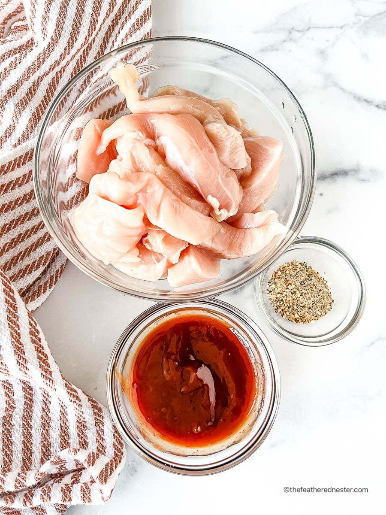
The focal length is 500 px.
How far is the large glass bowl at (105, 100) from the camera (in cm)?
34.2
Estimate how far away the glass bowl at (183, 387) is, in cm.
37.0
